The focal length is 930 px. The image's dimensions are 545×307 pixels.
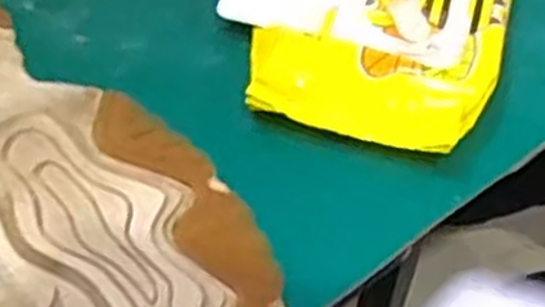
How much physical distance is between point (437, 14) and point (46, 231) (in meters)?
0.267

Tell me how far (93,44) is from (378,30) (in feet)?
0.451

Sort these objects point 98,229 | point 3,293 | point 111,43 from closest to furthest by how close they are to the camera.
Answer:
point 3,293 → point 98,229 → point 111,43

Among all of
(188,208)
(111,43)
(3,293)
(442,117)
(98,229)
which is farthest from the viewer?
(111,43)

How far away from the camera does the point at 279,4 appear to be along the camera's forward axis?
18.16 inches

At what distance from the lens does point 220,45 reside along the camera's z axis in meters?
0.454

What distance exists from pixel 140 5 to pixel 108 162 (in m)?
0.196

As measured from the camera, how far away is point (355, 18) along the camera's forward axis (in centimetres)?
45.9

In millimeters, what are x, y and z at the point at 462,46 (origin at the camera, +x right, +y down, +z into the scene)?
(90, -51, 448)

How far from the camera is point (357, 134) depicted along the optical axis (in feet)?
1.336

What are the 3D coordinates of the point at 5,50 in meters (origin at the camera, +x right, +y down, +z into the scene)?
(-0.094, -0.036, 0.325)

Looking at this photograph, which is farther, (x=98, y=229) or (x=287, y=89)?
(x=287, y=89)

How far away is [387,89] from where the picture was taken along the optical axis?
1.387 feet

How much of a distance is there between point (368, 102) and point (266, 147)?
0.162 feet

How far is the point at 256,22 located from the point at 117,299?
0.751ft

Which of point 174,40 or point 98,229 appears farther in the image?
point 174,40

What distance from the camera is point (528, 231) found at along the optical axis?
134.8 cm

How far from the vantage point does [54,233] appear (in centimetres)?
25.8

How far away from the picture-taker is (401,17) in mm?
457

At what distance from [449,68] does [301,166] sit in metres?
0.085

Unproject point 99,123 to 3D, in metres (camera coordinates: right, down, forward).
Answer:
(-0.058, -0.010, 0.310)

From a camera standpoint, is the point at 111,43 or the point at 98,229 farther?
the point at 111,43

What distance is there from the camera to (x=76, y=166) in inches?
11.26
